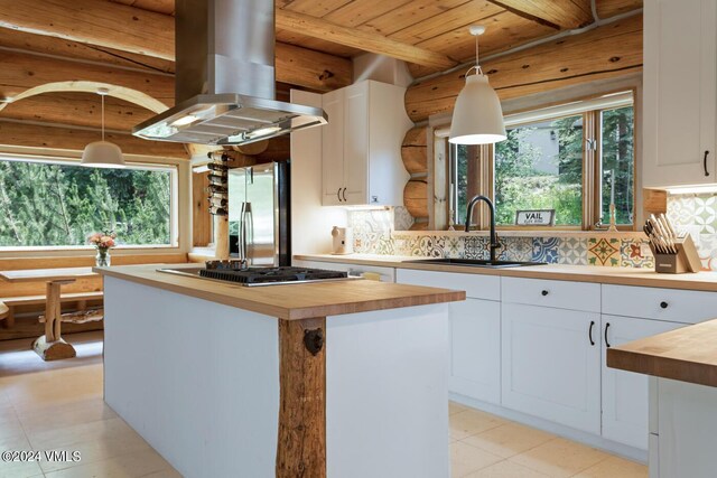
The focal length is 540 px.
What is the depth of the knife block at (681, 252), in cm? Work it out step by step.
Endpoints: (654, 265), (699, 254)
Physical size ≈ 22.9 cm
Size in pixels = √((699 − 654)² + (265 − 254)²) = 46 px
Distance from the camera = focal length × physical size / size in pixels = 540 × 22.9 / 46 = 268.8 cm
